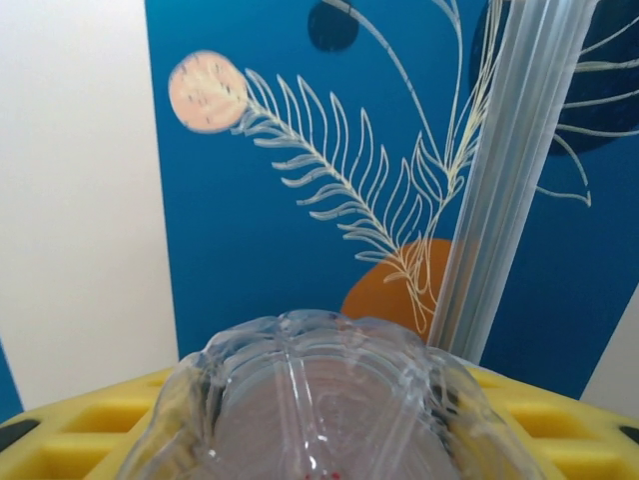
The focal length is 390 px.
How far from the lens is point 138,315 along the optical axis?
309 mm

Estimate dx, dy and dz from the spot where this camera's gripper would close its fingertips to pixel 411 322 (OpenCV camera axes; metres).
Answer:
(0.095, 0.050, 0.306)

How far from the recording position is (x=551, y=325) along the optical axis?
309mm

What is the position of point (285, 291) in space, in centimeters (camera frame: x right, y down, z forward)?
(-2.8, 4.4, 33.9)

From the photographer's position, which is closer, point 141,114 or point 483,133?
point 141,114

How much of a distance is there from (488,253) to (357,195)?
0.134 m

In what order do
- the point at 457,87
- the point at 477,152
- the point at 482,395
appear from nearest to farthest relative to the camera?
the point at 482,395
the point at 457,87
the point at 477,152

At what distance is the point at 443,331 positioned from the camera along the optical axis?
403mm

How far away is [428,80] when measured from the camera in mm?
295

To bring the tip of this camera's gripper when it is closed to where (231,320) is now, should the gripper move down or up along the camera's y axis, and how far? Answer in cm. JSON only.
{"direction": "down", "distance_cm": 3.5}

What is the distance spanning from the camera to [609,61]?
256mm

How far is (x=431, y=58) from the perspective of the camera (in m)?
0.288

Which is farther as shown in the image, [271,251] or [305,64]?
[271,251]

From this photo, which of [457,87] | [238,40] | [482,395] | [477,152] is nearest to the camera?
[482,395]

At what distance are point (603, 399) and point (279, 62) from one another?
1.058ft

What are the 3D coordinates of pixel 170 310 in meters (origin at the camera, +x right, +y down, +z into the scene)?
(-0.119, 0.057, 0.315)

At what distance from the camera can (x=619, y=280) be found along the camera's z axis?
257 millimetres

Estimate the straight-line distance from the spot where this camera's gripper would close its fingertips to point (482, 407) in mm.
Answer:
38

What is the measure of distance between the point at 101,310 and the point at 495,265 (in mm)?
331

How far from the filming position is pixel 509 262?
13.54 inches

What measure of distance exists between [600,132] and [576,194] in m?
0.044

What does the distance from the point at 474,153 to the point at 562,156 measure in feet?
0.219

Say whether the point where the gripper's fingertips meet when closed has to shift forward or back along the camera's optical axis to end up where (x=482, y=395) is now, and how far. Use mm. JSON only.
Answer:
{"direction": "back", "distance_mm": 21}

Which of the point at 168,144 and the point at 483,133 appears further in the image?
the point at 483,133

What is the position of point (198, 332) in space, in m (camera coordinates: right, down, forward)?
(-0.101, 0.078, 0.331)

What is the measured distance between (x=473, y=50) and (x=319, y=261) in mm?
204

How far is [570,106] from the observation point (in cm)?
28.3
